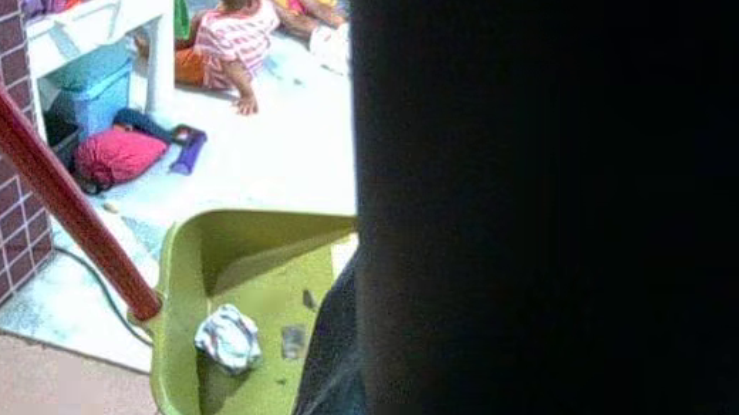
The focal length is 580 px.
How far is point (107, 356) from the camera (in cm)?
91.1
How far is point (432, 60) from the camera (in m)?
0.059
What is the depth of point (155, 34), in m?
1.271
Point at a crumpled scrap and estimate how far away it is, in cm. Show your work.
Position in the image: (228, 336)
Edge pixels: (206, 318), (257, 361)
Apparent size = sqrt((257 - 206)^2 + (361 - 318)^2) = 67 px
Physical size: about 6.2 cm
Distance = focal length * physical size / apparent size = 580 * 6.2 / 67 = 53.7 cm
